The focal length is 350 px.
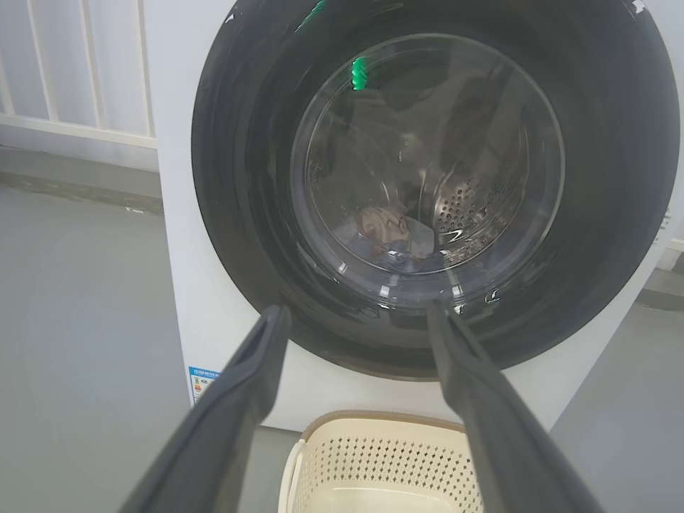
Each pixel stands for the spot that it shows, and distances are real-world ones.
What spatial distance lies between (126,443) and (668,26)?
84.5 centimetres

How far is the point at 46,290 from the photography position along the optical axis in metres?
0.856

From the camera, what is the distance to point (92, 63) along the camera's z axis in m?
0.989

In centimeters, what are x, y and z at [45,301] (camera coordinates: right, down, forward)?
(-67.4, 10.3, 82.1)

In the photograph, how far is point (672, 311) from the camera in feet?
3.640

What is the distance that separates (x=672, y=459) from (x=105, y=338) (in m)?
1.162

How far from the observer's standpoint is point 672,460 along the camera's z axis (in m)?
0.606

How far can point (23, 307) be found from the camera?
0.794 metres

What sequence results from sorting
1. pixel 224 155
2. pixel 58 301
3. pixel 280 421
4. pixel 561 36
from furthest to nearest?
pixel 58 301 → pixel 280 421 → pixel 224 155 → pixel 561 36

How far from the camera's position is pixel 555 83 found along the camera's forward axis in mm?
284

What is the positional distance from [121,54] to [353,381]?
1.083m

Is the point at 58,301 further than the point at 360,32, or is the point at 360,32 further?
the point at 58,301

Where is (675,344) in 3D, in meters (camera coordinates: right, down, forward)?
(0.996, 0.266, 0.942)

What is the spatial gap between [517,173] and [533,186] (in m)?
0.022

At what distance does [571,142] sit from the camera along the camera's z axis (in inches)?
12.13

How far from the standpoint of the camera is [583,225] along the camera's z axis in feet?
1.091

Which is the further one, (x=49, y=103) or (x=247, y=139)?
(x=49, y=103)

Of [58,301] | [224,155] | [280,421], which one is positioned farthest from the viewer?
[58,301]

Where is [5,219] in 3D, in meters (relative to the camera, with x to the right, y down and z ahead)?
(-1.038, -0.116, 1.101)

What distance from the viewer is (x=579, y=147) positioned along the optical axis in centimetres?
30.3

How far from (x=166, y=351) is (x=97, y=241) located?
55.1cm

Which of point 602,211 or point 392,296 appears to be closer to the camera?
point 602,211

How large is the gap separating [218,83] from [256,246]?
17.1cm
